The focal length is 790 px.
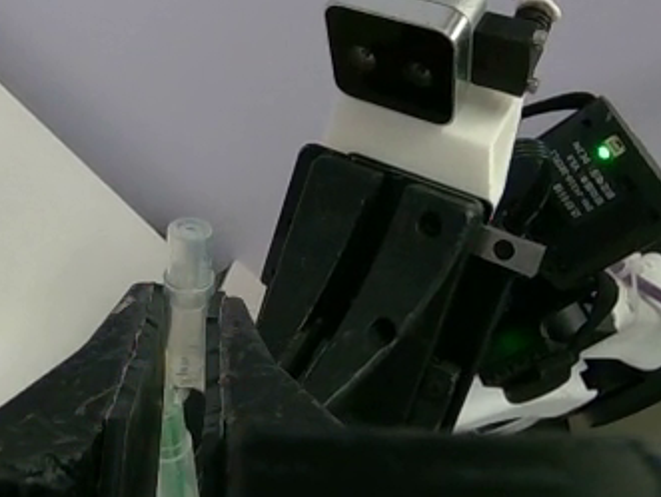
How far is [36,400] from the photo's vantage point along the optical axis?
0.288ft

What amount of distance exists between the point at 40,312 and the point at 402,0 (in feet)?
1.445

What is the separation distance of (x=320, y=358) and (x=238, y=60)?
52.5cm

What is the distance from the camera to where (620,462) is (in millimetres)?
37

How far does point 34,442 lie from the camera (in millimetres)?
74

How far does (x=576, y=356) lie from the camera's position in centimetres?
36.6

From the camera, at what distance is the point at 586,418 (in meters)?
0.601

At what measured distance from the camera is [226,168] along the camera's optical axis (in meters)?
0.756

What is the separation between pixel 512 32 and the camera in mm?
226

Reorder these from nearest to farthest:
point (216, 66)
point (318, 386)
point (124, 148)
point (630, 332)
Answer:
point (318, 386) → point (630, 332) → point (216, 66) → point (124, 148)

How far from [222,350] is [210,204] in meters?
0.680

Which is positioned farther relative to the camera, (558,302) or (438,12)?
(558,302)

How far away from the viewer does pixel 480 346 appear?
25.1 cm

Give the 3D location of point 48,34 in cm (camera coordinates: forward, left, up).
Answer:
(70.1, 26.3, 20.1)

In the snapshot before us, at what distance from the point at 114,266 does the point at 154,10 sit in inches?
9.12

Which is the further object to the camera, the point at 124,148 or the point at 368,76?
the point at 124,148

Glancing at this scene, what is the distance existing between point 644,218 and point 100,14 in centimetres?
54.4

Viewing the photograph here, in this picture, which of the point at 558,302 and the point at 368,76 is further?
the point at 558,302

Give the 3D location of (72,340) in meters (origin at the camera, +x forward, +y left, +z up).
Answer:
(0.584, 0.198, -0.071)

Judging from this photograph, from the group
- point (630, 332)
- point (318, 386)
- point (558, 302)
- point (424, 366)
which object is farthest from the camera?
point (630, 332)

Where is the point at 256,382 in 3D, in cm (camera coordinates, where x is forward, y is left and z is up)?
(9.7, 0.9, -1.6)

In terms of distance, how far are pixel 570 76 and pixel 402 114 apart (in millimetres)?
461

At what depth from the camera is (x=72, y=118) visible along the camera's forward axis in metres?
0.741
